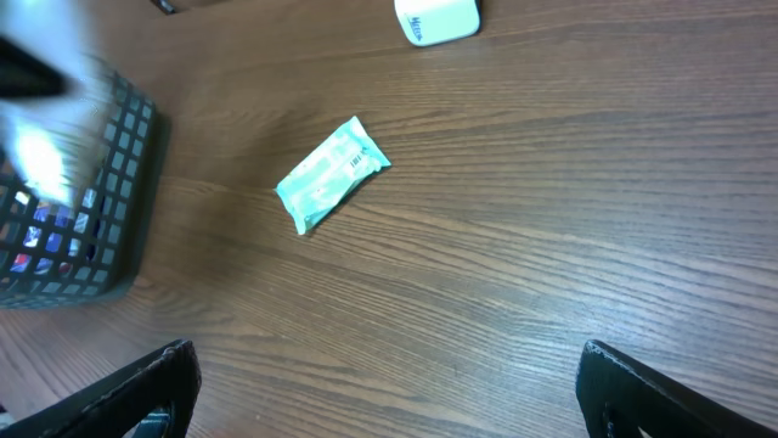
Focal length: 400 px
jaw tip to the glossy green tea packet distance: 37 centimeters
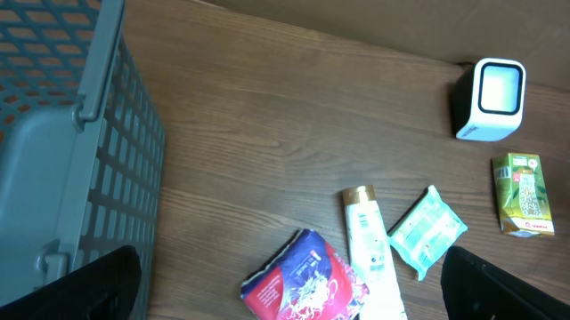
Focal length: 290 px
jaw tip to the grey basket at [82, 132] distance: 18 centimeters
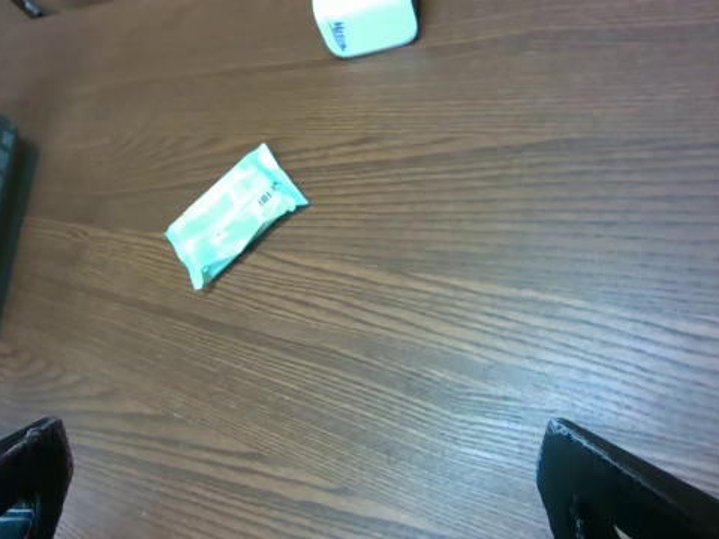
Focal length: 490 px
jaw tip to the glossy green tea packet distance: 37 centimeters
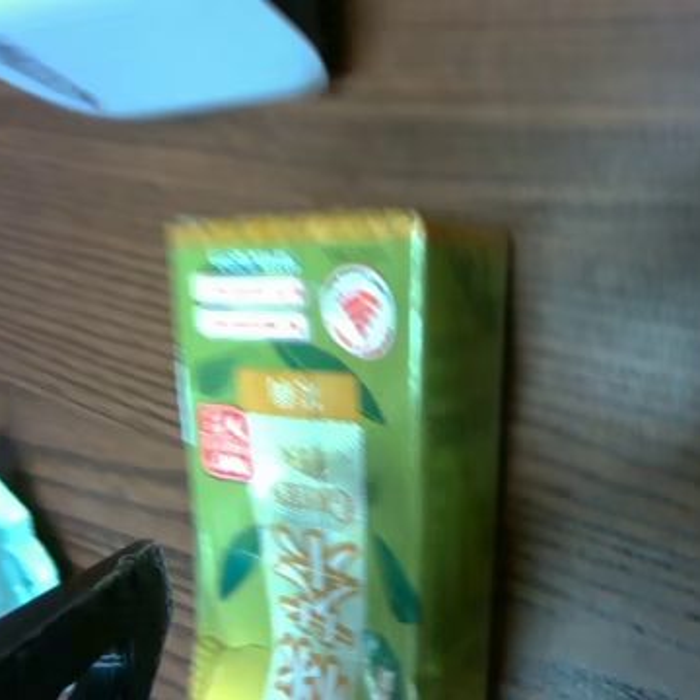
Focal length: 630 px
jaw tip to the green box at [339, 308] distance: 5 centimeters
